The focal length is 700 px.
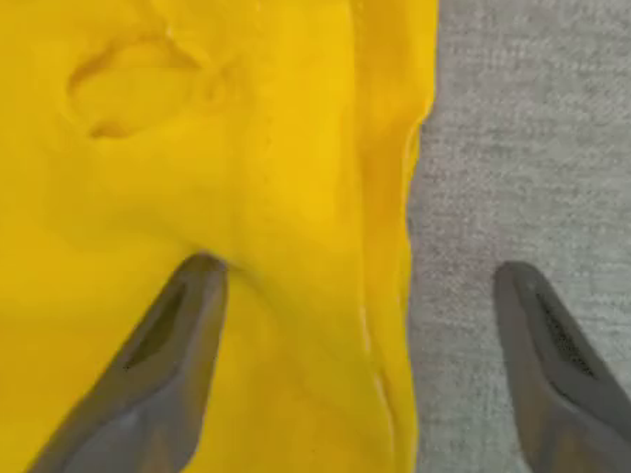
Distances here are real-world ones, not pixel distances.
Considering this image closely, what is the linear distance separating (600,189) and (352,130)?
0.038 metres

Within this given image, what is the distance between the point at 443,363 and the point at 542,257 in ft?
0.073

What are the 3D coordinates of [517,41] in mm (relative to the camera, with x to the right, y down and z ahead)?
(29, -28, 98)

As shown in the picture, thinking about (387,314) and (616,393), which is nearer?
(616,393)

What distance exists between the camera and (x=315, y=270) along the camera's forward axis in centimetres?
9.4

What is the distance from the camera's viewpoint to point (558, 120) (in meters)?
0.099

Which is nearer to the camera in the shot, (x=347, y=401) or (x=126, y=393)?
(x=126, y=393)

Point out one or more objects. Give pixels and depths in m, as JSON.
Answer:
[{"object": "hem", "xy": [394, 171], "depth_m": 0.098}]

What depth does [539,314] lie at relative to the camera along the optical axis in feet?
0.303

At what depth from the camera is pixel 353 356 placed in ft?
0.327

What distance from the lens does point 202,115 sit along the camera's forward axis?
0.317 feet

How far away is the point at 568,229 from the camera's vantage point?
0.101 meters

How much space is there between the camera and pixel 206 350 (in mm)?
93

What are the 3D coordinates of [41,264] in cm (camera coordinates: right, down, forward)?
(-4.4, 0.5, 11.5)

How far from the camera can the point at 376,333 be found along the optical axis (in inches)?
3.94

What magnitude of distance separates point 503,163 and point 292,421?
5.3cm

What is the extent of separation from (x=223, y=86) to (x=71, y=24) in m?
0.028
